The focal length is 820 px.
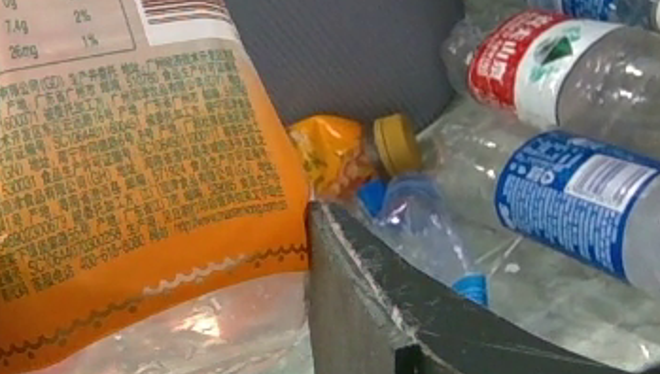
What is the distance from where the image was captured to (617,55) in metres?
0.446

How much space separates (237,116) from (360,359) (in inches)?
2.05

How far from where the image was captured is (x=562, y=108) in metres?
0.458

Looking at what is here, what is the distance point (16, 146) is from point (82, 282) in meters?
0.024

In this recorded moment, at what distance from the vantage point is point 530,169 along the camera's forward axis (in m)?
0.421

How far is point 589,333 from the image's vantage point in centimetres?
41.1

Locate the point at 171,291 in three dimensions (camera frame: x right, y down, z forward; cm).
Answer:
(-2.4, 1.6, 12.3)

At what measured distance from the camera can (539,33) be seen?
49.3 cm

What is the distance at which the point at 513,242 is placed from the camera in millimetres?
473

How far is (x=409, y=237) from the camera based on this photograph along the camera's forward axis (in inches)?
17.88

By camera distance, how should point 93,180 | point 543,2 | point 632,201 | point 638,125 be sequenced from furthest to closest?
point 543,2 > point 638,125 > point 632,201 > point 93,180

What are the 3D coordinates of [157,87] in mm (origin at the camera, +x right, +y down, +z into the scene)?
(-29, -17, 134)

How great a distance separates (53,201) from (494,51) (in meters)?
0.420

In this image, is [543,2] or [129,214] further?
[543,2]

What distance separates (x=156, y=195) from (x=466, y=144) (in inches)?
17.03

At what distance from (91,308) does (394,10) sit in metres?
0.450

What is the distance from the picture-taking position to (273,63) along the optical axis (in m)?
0.540

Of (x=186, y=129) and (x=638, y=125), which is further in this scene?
(x=638, y=125)

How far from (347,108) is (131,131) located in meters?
0.440

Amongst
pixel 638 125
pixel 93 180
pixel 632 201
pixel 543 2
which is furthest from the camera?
pixel 543 2

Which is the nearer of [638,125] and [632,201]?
[632,201]

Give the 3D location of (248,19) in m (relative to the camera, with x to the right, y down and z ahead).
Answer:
(-0.053, -0.107, 0.515)

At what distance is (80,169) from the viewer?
0.124m
